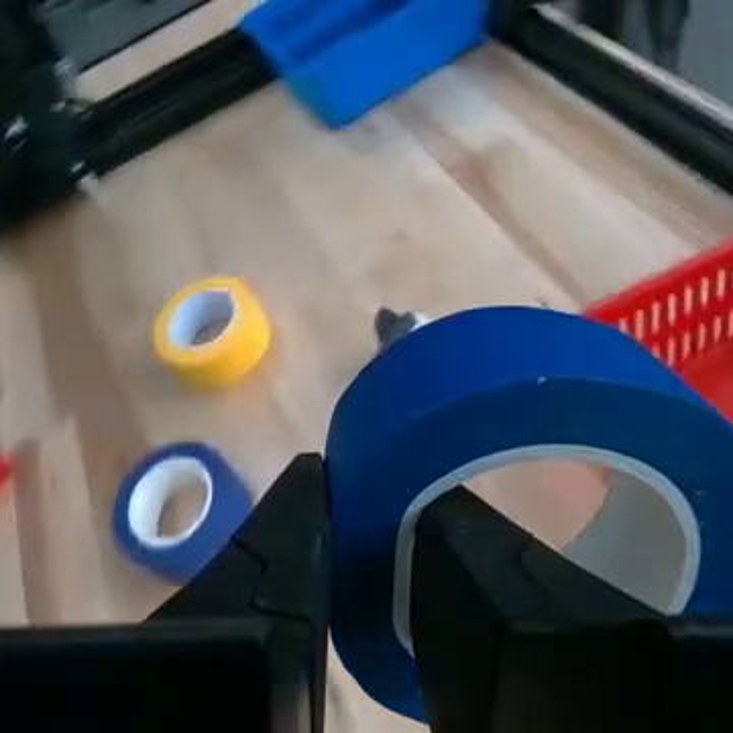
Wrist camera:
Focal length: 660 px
### Compared to 3.6 cm, is the yellow roll @ (208, 324) wider? (yes/no)
yes

### Which has more distance from the camera: the blue tape roll @ (182, 465) or the yellow roll @ (208, 324)?
It's the yellow roll.

